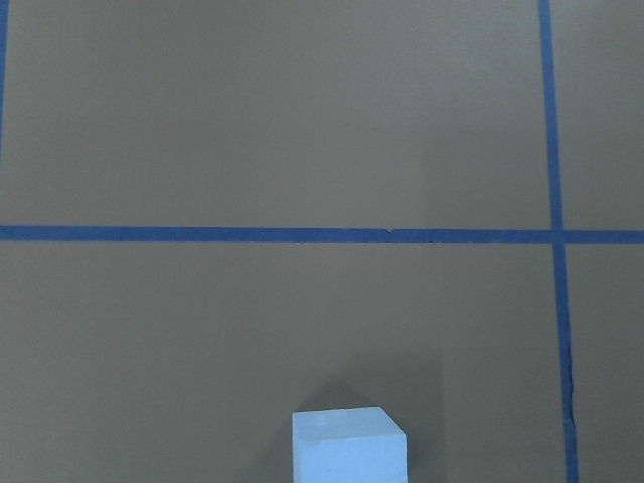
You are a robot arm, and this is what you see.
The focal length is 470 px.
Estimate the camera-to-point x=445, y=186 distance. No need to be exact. approx. 14 inches
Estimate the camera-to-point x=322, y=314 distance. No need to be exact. approx. 13 inches
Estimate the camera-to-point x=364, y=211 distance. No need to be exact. approx. 13 inches
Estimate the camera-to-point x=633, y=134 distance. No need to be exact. approx. 15 inches
